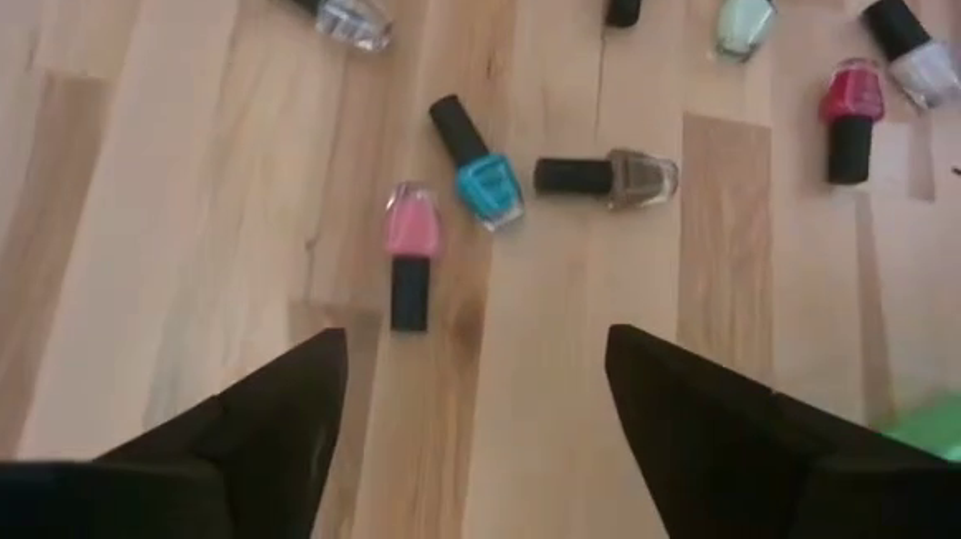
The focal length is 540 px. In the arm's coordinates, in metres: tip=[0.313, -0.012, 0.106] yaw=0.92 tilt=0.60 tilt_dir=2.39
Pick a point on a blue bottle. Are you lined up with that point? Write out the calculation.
Blue bottle: pixel (488, 189)
Where the gripper would land, going straight down: (441, 361)
Offset right in the image ≈ 0.020 m
Offset up in the image ≈ 0.072 m
Image right, in the arm's axes = (cos(yaw), sin(yaw)) = (cos(0.92), sin(0.92)) = (0.606, 0.796)
Image up, in the arm's axes = (-sin(yaw), cos(yaw)) = (-0.796, 0.606)
Move = offset right × image right + offset up × image up = 0.020 × (0.606, 0.796) + 0.072 × (-0.796, 0.606) = (-0.045, 0.060) m
Target = tip + move = (0.313, -0.012) + (-0.045, 0.060) = (0.268, 0.048) m
Length of the move = √((-0.045)² + 0.060²) = 0.075 m
Lined up (within 0.02 m)? 0.075 ≥ 0.02, so no
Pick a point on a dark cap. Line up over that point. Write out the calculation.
Dark cap: pixel (889, 19)
Where the gripper would land, going straight down: (441, 361)
Offset right in the image ≈ 0.232 m
Offset up in the image ≈ 0.171 m
Image right, in the arm's axes = (cos(yaw), sin(yaw)) = (cos(0.92), sin(0.92)) = (0.606, 0.796)
Image up, in the arm's axes = (-sin(yaw), cos(yaw)) = (-0.796, 0.606)
Move = offset right × image right + offset up × image up = 0.232 × (0.606, 0.796) + 0.171 × (-0.796, 0.606) = (0.004, 0.288) m
Target = tip + move = (0.313, -0.012) + (0.004, 0.288) = (0.317, 0.276) m
Length of the move = √(0.004² + 0.288²) = 0.288 m
Lined up to begin with (within 0.02 m)? 0.288 ≥ 0.02, so no
